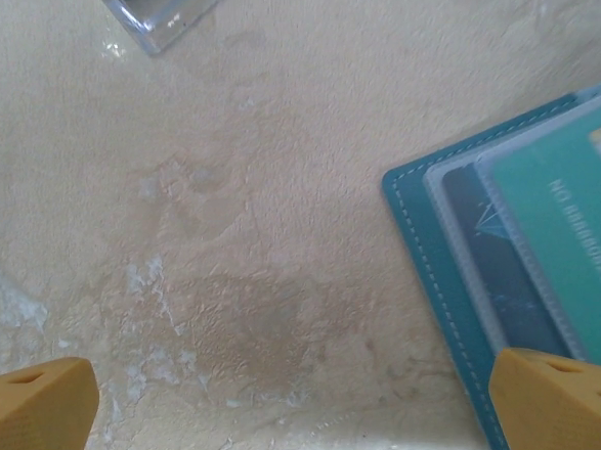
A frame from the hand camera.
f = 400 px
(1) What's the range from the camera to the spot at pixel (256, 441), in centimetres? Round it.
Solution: The depth is 13 cm.
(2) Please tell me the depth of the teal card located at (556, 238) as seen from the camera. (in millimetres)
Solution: Somewhere near 108 mm.
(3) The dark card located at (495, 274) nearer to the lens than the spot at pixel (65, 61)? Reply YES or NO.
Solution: YES
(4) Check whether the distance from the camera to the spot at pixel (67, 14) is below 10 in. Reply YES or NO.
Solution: YES
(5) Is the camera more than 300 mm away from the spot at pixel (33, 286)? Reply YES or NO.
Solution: NO
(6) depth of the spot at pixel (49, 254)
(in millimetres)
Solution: 141 mm, roughly.
